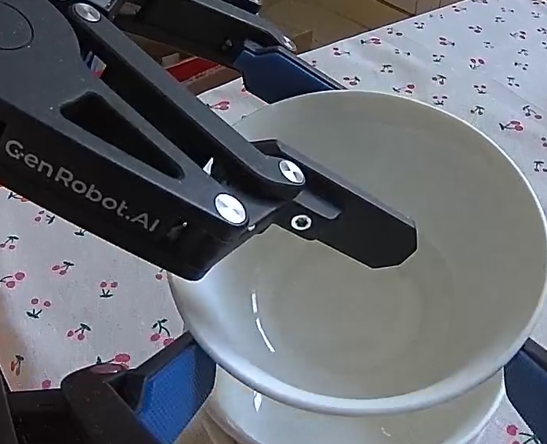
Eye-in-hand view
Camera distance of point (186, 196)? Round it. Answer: 11 centimetres
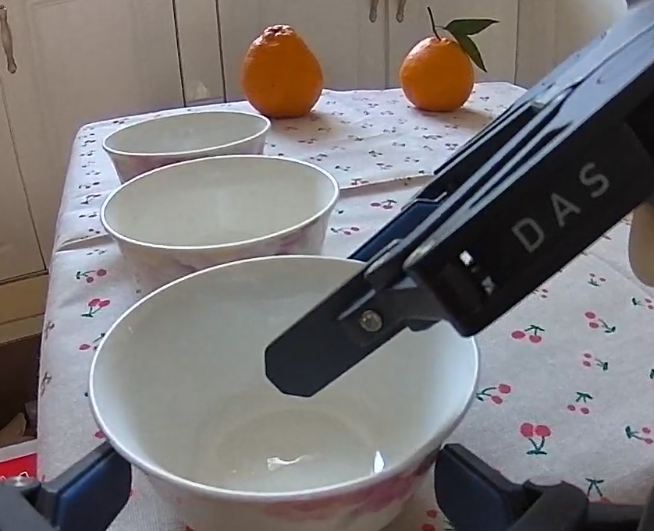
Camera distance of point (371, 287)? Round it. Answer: 12 centimetres
